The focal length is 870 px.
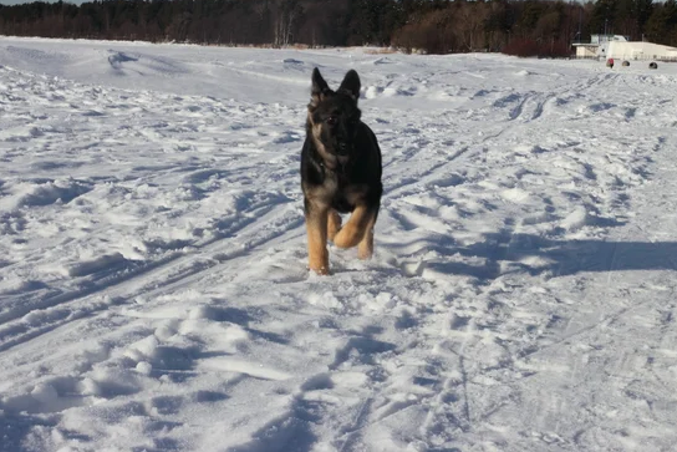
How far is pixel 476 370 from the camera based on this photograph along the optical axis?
4.07 m

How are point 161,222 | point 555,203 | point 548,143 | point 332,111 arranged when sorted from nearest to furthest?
1. point 332,111
2. point 161,222
3. point 555,203
4. point 548,143

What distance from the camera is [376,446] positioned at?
3253 mm

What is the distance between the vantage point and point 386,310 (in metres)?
5.00

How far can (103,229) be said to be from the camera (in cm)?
700

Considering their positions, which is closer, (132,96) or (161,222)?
(161,222)

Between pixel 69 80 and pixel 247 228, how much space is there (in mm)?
15241

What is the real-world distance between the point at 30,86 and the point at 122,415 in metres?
16.8

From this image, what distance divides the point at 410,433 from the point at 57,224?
4.64 meters

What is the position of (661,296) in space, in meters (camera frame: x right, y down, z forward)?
(2.04, 0.45, 5.46)

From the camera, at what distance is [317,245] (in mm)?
5781

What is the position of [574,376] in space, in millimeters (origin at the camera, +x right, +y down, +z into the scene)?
(1093, 698, 4021)

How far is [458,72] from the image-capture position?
31.4 m

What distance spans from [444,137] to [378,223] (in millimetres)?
6908

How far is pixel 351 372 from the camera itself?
3.99m

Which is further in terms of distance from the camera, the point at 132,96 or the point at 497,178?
the point at 132,96

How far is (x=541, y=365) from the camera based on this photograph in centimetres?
417

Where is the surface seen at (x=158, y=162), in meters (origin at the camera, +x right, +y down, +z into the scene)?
(-2.20, -0.78, 10.67)

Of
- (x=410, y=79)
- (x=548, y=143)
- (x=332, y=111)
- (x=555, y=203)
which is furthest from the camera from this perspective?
(x=410, y=79)

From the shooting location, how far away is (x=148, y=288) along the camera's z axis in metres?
5.48

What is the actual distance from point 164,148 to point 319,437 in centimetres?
911

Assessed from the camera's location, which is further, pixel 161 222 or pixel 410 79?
pixel 410 79

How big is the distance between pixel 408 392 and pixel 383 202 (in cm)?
482
